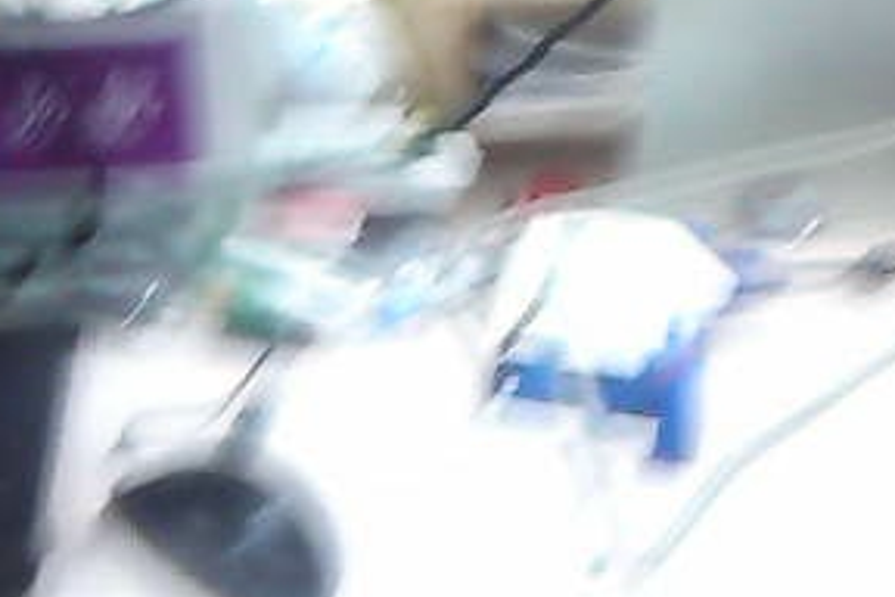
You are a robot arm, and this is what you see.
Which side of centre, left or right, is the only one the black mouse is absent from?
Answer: right
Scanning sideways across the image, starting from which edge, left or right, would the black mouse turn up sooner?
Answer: left
